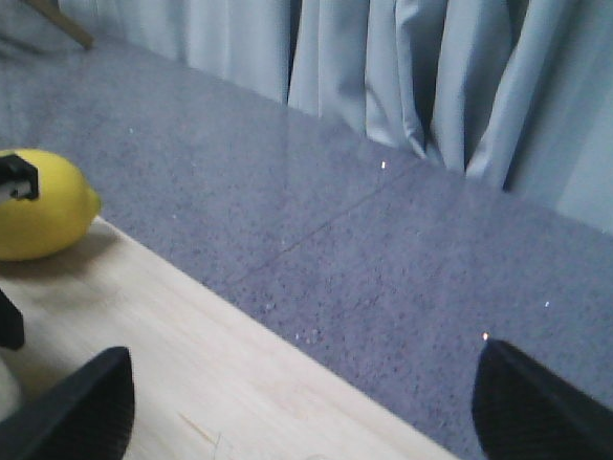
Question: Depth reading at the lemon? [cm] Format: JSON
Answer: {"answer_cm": 29.5}

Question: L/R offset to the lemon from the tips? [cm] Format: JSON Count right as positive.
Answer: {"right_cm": -16.3}

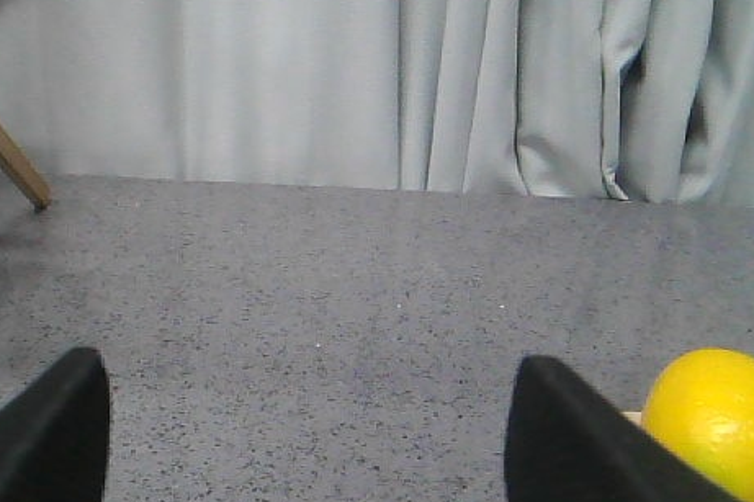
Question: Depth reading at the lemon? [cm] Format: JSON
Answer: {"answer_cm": 34.1}

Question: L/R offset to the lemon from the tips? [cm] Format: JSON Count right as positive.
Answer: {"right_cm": 17.5}

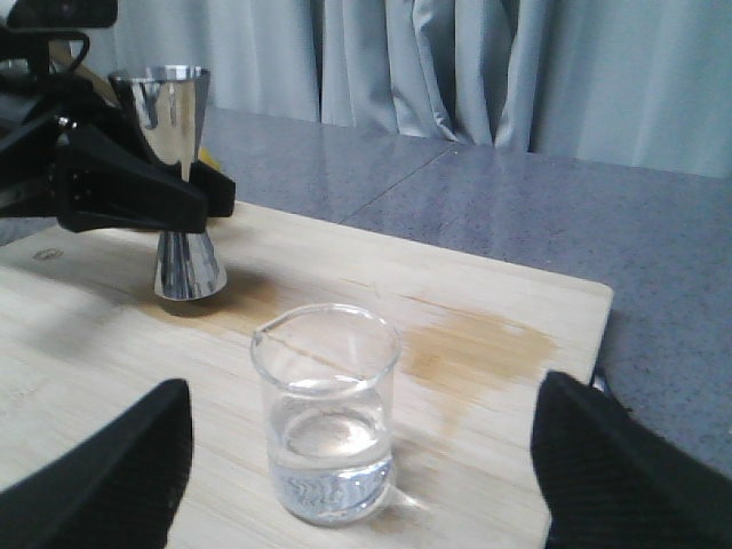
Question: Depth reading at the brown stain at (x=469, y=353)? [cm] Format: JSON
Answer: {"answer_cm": 28.0}

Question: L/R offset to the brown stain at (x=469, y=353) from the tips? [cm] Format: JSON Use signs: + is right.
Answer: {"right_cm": 5.1}

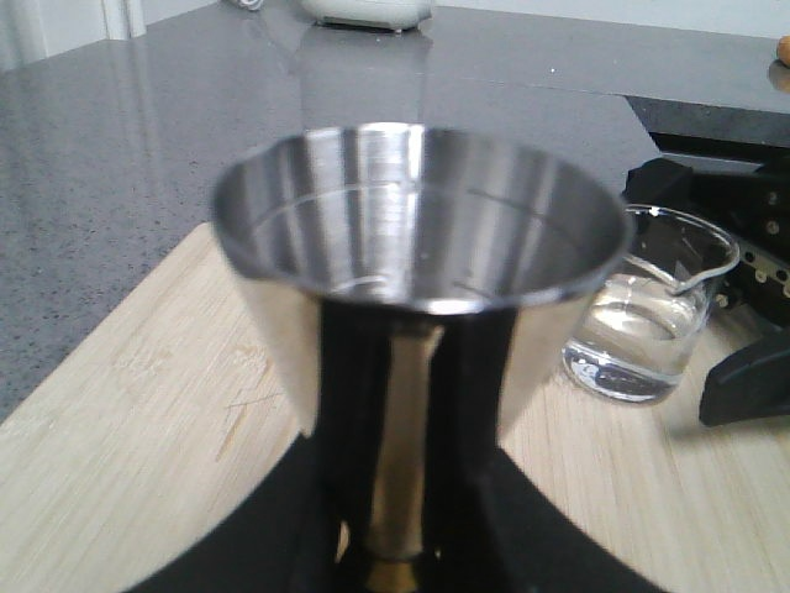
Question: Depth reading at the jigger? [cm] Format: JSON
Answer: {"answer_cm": 8.9}

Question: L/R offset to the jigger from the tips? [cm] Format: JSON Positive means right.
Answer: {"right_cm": 0.4}

